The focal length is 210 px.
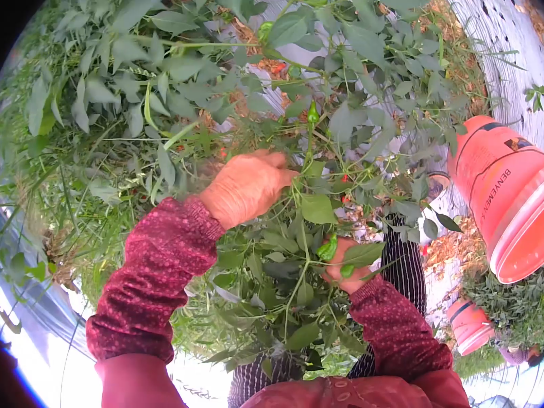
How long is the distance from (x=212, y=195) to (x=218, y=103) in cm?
11.7

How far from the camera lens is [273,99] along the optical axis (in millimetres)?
484

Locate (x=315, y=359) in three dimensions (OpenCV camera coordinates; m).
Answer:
(0.086, 0.337, 0.354)

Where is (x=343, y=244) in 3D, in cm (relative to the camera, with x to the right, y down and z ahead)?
(11.4, 6.4, 31.8)

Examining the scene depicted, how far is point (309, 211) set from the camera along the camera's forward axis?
0.711ft

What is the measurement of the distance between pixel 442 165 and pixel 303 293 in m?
0.516

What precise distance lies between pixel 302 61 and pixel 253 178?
0.344m

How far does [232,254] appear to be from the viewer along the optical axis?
0.356m

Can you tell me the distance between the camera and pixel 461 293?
2.861 feet

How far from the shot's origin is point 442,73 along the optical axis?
0.323 m

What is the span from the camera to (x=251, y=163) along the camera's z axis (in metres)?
0.249

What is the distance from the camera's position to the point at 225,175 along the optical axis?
24.5 centimetres

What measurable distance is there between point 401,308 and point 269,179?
0.250m

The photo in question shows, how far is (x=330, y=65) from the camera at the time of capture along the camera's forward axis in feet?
0.872

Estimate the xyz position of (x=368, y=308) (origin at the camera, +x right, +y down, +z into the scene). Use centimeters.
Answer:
(13.4, 14.8, 24.6)

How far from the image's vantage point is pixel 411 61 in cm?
21.6

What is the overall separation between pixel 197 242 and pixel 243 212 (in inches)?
2.45

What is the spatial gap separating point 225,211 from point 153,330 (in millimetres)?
156
